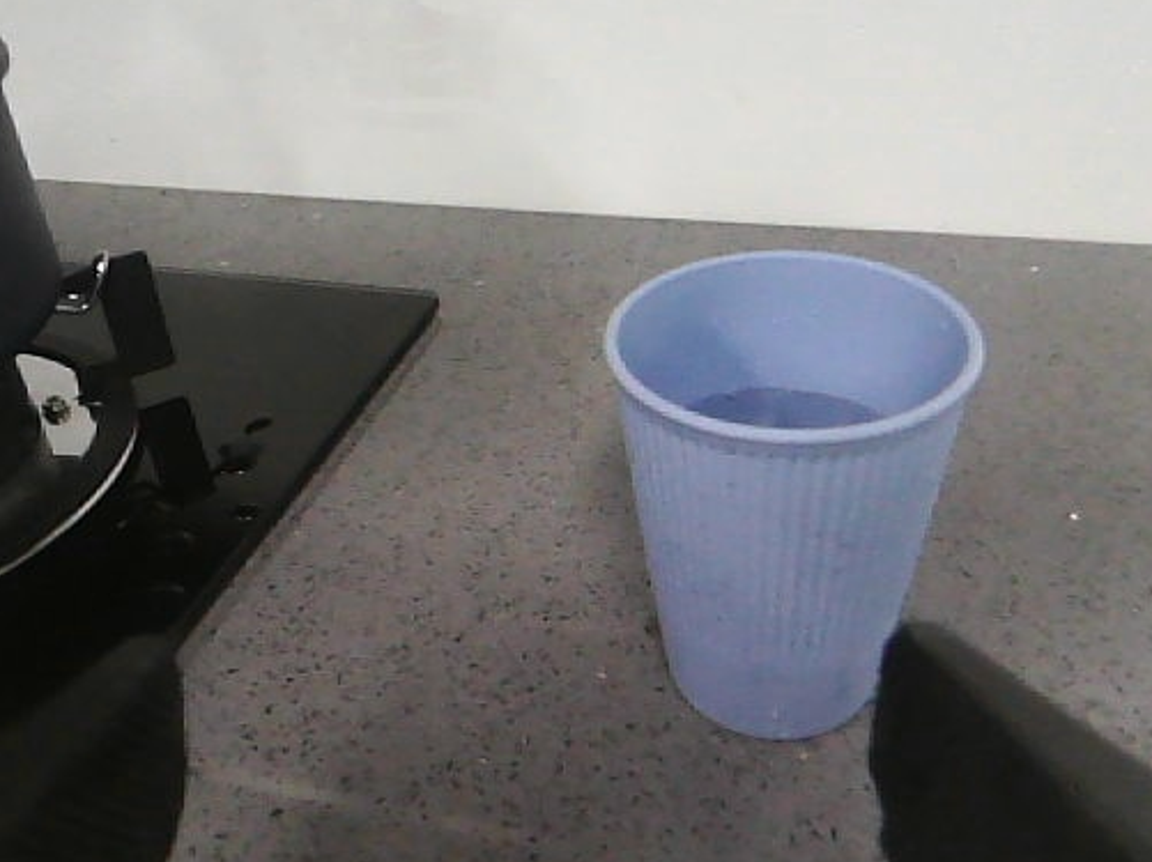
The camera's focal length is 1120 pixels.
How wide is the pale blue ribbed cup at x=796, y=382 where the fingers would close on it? The width across the pale blue ribbed cup at x=796, y=382 works out to 2.7 inches.
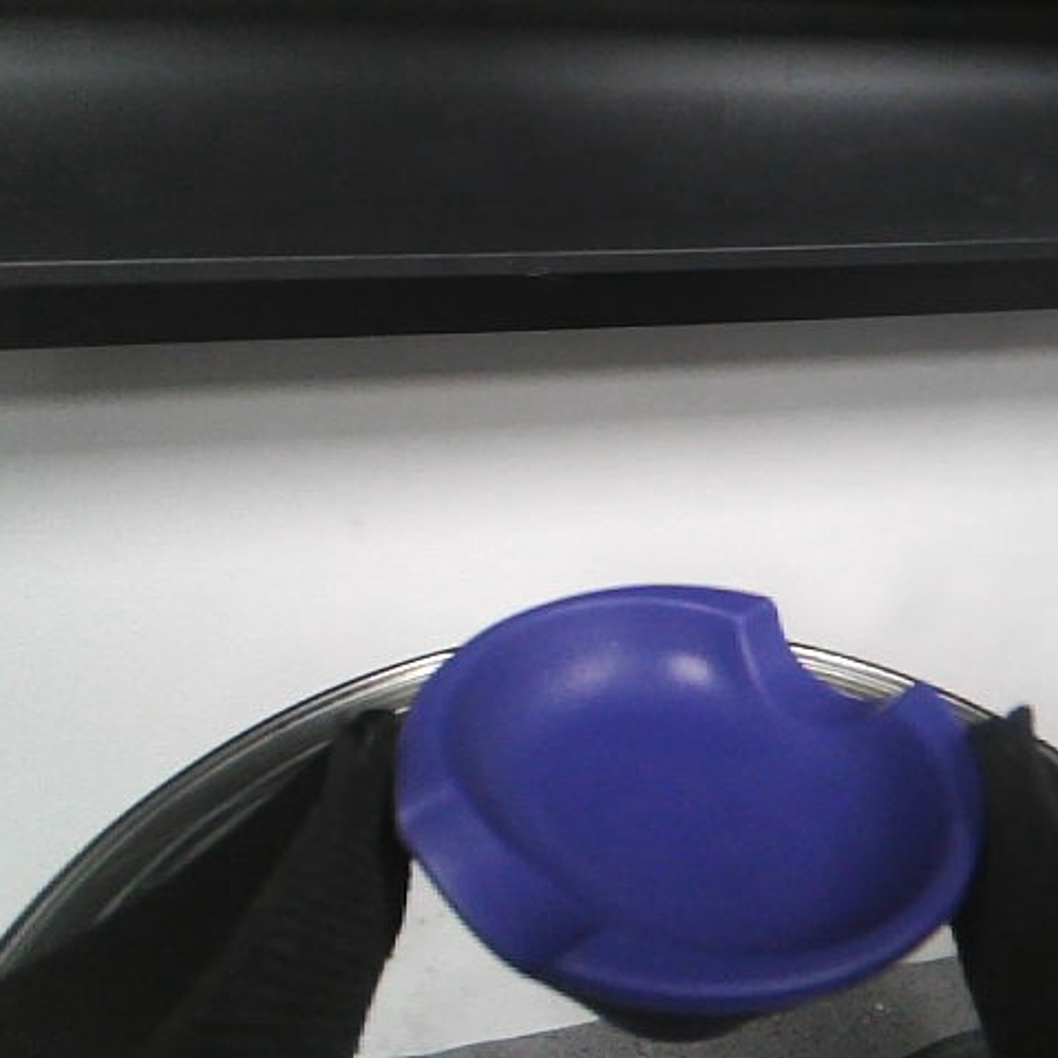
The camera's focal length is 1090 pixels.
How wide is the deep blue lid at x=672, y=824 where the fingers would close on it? The width across the deep blue lid at x=672, y=824 works out to 2.1 inches.
